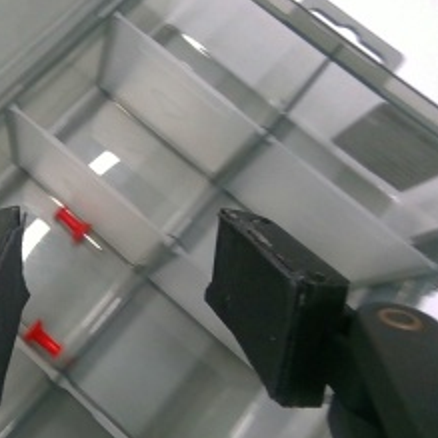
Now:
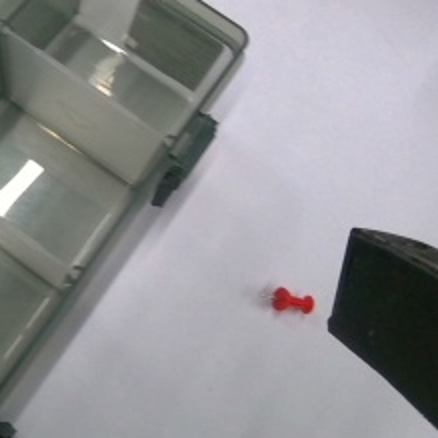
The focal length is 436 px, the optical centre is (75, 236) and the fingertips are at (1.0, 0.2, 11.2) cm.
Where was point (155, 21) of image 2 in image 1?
[385, 127]
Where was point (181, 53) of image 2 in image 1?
[403, 157]
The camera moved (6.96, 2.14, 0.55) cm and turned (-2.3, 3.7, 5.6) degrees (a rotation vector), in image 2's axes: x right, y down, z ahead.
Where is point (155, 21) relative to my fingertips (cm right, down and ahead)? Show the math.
Same point in image 1: (385, 127)
Lens distortion: small
Corrected for the turn = (385, 127) rotated by (2.3, -3.7, -5.6) degrees = (335, 86)
Parallax in x = 335 − 155 = 180 px
Pixels from centre = 335 − 75 = 260 px
Depth = (focal length × move right − pixels from centre × move ahead) ÷ parallax = (436 × 6.96 − 260 × 0.55) ÷ 180 = (3034.56 − 143) ÷ 180 = 2891.56 ÷ 180 = 16.1 cm
Right of the camera = (x − centre x) × depth ÷ focal length = (155 − 75) × 16.1 ÷ 436 = 3.0 cm
Down from the camera = (y − centre y) × depth ÷ focal length = (21 − 236) × 16.1 ÷ 436 = -7.9 cm
From the fingertips = (right, down, depth) − fingertips = (3.0, -7.9, 16.1) − (1.0, 0.2, 11.2) = (2.0, -8.1, 4.9) cm
Would the fingertips close on that exact spot? no
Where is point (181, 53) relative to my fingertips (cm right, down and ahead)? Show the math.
Same point in image 1: (403, 157)
Lens distortion: small
Corrected for the turn = (403, 157) rotated by (2.3, -3.7, -5.6) degrees = (354, 113)
Parallax in x = 354 − 181 = 173 px
Pixels from centre = 354 − 75 = 279 px
Depth = (focal length × move right − pixels from centre × move ahead) ÷ parallax = (436 × 6.96 − 279 × 0.55) ÷ 173 = (3034.56 − 153.45) ÷ 173 = 2881.11 ÷ 173 = 16.7 cm
Right of the camera = (x − centre x) × depth ÷ focal length = (181 − 75) × 16.7 ÷ 436 = 4.1 cm
Down from the camera = (y − centre y) × depth ÷ focal length = (53 − 236) × 16.7 ÷ 436 = -7.0 cm
From the fingertips = (right, down, depth) − fingertips = (4.1, -7.0, 16.7) − (1.0, 0.2, 11.2) = (3.1, -7.2, 5.5) cm
Would the fingertips close on that exact spot? no
